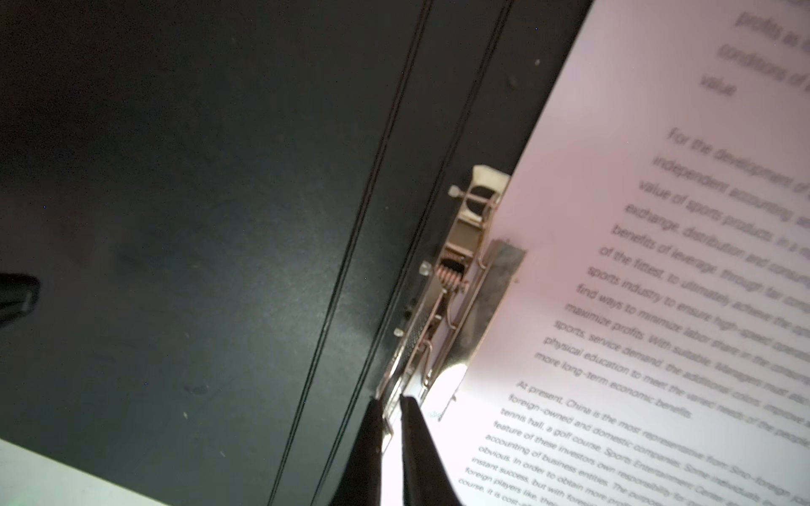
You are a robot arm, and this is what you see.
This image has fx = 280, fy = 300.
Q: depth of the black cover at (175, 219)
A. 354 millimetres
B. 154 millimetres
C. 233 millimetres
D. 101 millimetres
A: D. 101 millimetres
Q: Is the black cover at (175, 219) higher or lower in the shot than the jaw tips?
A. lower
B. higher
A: B. higher
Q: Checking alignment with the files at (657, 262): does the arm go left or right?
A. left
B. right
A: B. right
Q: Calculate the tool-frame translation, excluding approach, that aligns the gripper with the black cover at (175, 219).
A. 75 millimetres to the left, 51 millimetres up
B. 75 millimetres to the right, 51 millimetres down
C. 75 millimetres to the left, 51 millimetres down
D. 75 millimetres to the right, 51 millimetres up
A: A. 75 millimetres to the left, 51 millimetres up
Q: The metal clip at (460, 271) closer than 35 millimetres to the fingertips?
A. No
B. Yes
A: A. No
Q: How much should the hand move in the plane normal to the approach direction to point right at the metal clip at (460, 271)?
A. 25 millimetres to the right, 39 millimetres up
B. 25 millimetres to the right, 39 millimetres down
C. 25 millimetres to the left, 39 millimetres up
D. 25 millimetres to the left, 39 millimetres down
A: A. 25 millimetres to the right, 39 millimetres up
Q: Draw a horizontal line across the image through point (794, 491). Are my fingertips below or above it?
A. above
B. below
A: A. above
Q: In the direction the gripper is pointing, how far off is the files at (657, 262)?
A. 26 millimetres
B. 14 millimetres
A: B. 14 millimetres
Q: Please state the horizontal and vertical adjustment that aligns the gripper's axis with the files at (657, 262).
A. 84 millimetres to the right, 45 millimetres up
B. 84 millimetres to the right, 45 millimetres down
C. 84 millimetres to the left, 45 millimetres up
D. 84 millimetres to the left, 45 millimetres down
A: A. 84 millimetres to the right, 45 millimetres up
